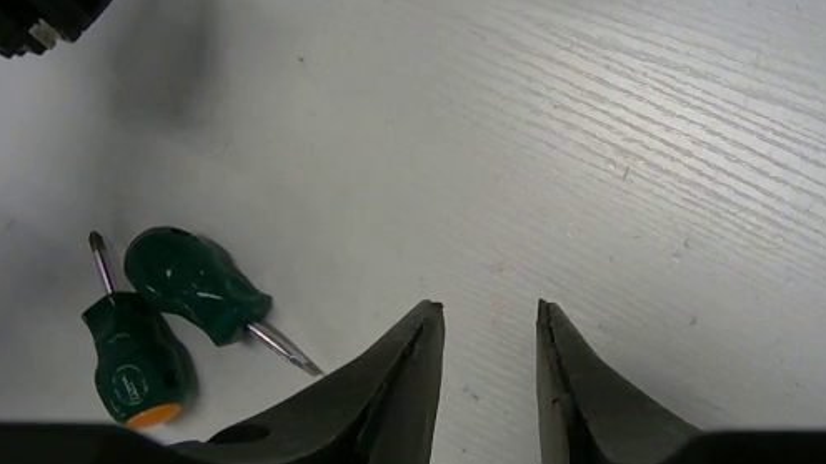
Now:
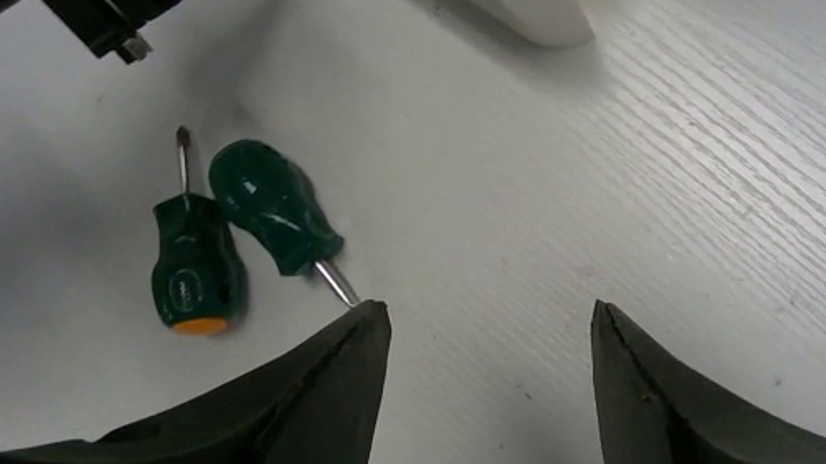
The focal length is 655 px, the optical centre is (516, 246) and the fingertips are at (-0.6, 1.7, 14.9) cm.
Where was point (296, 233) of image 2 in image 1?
[220, 302]
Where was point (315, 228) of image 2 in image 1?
[238, 294]
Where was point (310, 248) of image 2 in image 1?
[237, 313]
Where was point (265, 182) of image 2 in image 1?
[180, 263]
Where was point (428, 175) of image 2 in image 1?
[334, 216]
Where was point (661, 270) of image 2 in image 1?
[564, 247]
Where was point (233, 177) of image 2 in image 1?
[149, 266]
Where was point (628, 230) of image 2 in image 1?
[525, 218]
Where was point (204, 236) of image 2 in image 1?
[136, 330]
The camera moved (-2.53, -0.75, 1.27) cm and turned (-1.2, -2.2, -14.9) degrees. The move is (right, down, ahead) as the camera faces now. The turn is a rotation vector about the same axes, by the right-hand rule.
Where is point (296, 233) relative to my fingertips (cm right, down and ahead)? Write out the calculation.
Same point in image 1: (220, 302)
Lens distortion: small
With the camera's turn undone = (220, 302) rotated by (1.2, 2.2, 14.9) degrees = (247, 214)
Shift in x = 247 - 296 = -49 px
Pixels from centre = 247 - 516 = -269 px
Depth = (focal length · move right - pixels from centre · move ahead) / shift = (655 · (-2.53) - (-269) · 1.27) / (-49) = (-1657.15 - (-341.63)) / (-49) = -1315.52 / (-49) = 26.8 cm
Right of the camera = (x - centre x) · depth / focal length = (296 - 516) · 26.8 / 655 = -9.0 cm
Down from the camera = (y - centre y) · depth / focal length = (233 - 246) · 26.8 / 655 = -0.5 cm
From the fingertips = (right, down, depth) - fingertips = (-9.0, -0.5, 26.8) - (-0.6, 1.7, 14.9) = (-8.4, -2.2, 11.9) cm
Between the fingers? no
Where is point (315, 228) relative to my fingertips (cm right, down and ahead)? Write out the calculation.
Same point in image 1: (238, 294)
Lens distortion: small
With the camera's turn undone = (238, 294) rotated by (1.2, 2.2, 14.9) degrees = (266, 211)
Shift in x = 266 - 315 = -49 px
Pixels from centre = 266 - 516 = -250 px
Depth = (focal length · move right - pixels from centre · move ahead) / shift = (655 · (-2.53) - (-250) · 1.27) / (-49) = (-1657.15 - (-317.5)) / (-49) = -1339.65 / (-49) = 27.3 cm
Right of the camera = (x - centre x) · depth / focal length = (315 - 516) · 27.3 / 655 = -8.4 cm
Down from the camera = (y - centre y) · depth / focal length = (228 - 246) · 27.3 / 655 = -0.8 cm
From the fingertips = (right, down, depth) - fingertips = (-8.4, -0.8, 27.3) - (-0.6, 1.7, 14.9) = (-7.8, -2.5, 12.4) cm
Between the fingers? no
